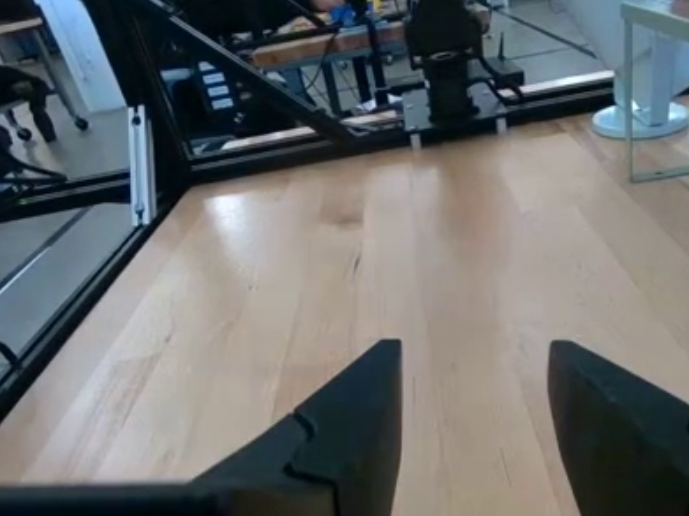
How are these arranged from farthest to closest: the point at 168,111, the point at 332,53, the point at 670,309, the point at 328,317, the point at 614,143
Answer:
the point at 332,53 → the point at 168,111 → the point at 614,143 → the point at 328,317 → the point at 670,309

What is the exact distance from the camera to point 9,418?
401mm

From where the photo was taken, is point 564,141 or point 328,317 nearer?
point 328,317

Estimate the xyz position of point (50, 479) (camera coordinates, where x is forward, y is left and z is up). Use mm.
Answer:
(336, 159, -122)

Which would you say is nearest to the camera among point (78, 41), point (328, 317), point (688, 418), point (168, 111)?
point (688, 418)

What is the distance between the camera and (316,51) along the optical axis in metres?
1.872

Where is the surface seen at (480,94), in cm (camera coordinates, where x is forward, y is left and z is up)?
(73.0, -17.8, 21.3)

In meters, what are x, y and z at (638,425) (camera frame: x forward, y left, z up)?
(0.066, -0.037, -0.021)

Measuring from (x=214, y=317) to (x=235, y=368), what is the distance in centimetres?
7.6

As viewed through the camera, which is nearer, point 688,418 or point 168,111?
point 688,418

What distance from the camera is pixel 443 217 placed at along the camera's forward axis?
0.510 metres

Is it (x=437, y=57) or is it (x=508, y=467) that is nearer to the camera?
(x=508, y=467)

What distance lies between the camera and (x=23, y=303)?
1.842 ft

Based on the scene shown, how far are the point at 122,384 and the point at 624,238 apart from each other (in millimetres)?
369

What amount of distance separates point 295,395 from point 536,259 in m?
0.201

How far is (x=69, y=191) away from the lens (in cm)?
79.3

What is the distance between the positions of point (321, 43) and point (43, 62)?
2.934 m

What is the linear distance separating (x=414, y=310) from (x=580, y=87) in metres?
0.493

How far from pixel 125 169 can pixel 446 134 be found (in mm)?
429

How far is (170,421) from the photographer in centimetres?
35.2

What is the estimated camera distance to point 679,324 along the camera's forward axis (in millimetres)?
308

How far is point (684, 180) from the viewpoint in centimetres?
46.4

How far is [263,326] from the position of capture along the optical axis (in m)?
0.423
